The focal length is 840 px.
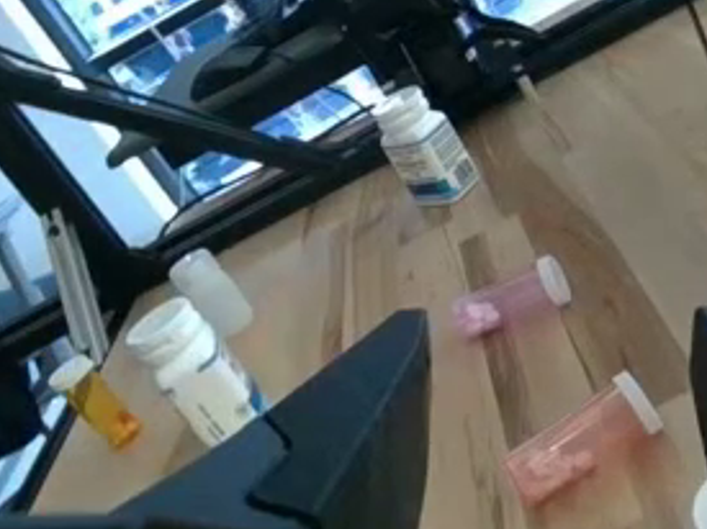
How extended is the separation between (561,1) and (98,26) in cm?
209.1

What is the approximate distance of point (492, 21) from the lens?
734 millimetres

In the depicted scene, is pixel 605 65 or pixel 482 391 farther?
pixel 605 65

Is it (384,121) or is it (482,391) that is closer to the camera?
(482,391)

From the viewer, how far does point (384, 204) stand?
0.677 metres

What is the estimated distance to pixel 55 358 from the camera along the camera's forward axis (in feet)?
2.706

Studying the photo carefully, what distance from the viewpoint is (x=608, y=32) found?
0.711m

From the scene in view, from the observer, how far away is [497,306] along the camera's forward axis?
452mm

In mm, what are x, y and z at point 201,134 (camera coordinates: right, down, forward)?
(-127, -113, 744)

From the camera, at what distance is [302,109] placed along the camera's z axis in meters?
1.078

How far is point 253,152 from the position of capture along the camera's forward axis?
0.749 m

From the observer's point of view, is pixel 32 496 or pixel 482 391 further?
pixel 32 496

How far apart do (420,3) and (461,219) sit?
222 mm

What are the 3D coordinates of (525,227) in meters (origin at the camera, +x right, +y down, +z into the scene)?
(0.110, -0.024, 0.520)

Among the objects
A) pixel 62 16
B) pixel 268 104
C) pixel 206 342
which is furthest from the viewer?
pixel 62 16

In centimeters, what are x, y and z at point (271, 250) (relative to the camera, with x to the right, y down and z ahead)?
(-6.6, -1.3, 73.1)

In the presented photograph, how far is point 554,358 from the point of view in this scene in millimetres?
398

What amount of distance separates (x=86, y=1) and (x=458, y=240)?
2.339 meters

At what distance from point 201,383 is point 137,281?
0.366 meters

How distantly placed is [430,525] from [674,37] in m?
0.469

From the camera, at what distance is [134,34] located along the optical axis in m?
2.638

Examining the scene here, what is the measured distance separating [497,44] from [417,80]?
8.3 cm

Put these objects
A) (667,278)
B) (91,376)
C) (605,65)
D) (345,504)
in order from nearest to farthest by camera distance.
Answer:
(345,504), (667,278), (91,376), (605,65)
